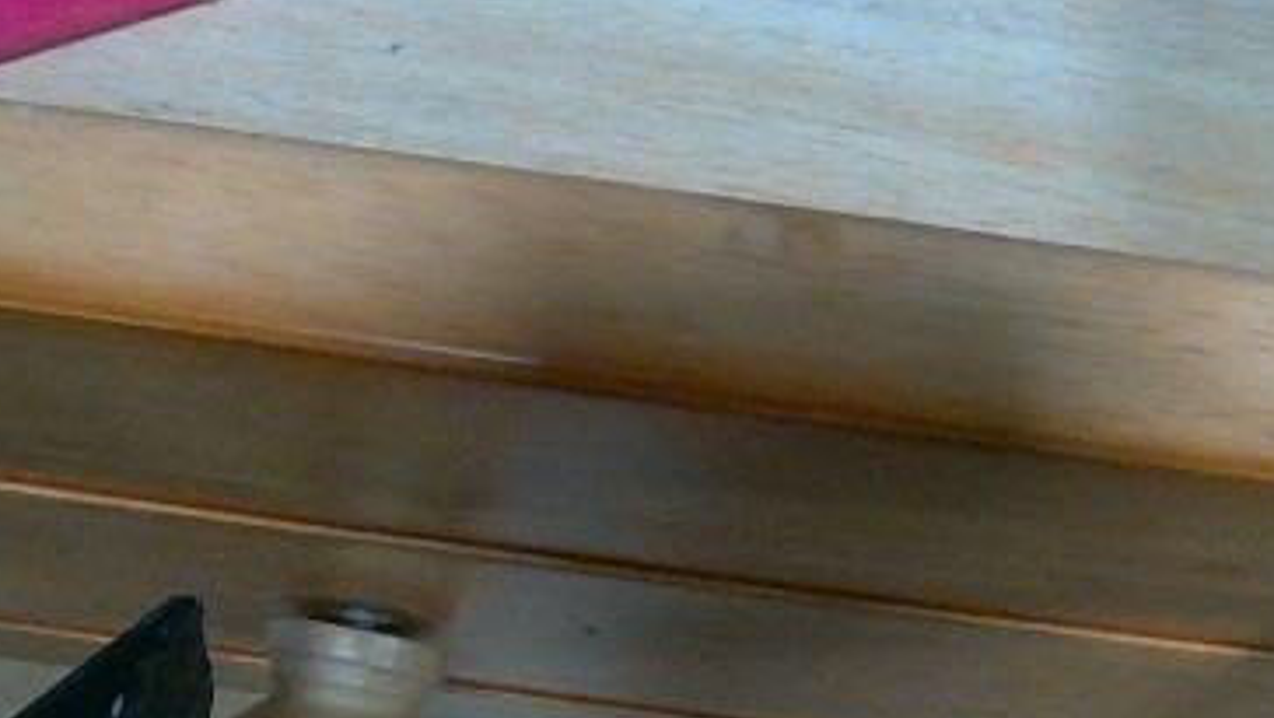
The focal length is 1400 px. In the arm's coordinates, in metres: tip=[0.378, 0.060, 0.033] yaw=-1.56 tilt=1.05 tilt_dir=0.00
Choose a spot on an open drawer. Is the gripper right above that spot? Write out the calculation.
Open drawer: pixel (572, 295)
Going straight down, the gripper lands at: (756, 631)
Offset right in the picture ≈ -0.014 m
Offset up in the picture ≈ 0.007 m
Picture right, in the arm's axes = (cos(yaw), sin(yaw)) = (cos(-1.56), sin(-1.56)) = (0.011, -1.000)
Picture up, in the arm's axes = (-sin(yaw), cos(yaw)) = (1.000, 0.011)
Move = offset right × picture right + offset up × picture up = -0.014 × (0.011, -1.000) + 0.007 × (1.000, 0.011) = (0.007, 0.014) m
New position = tip + move = (0.378, 0.060) + (0.007, 0.014) = (0.385, 0.074) m
Length of the move = √(0.007² + 0.014²) = 0.016 m
Lined up (within 0.02 m)? 0.016 < 0.02, so yes
